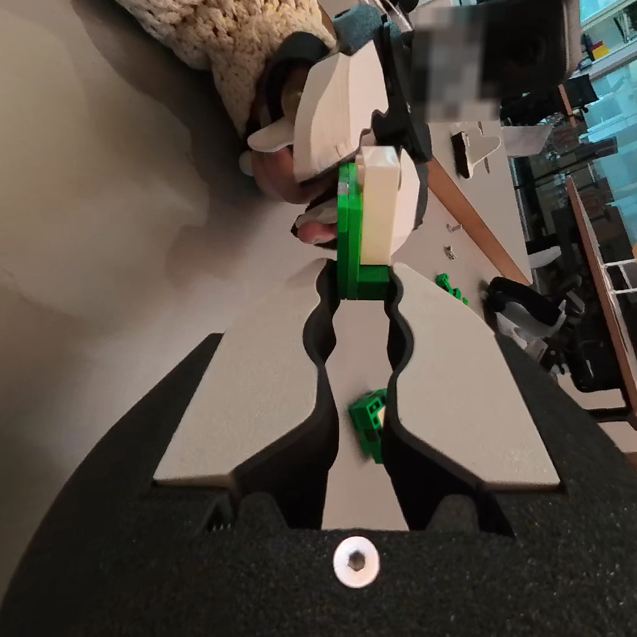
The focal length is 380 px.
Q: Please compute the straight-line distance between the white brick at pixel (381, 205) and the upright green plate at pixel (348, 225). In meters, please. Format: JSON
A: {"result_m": 0.011}
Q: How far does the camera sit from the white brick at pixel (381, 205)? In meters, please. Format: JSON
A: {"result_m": 0.105}
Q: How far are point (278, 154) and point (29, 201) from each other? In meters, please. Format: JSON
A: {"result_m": 0.107}
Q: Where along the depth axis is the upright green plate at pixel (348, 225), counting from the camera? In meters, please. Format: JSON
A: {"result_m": 0.104}
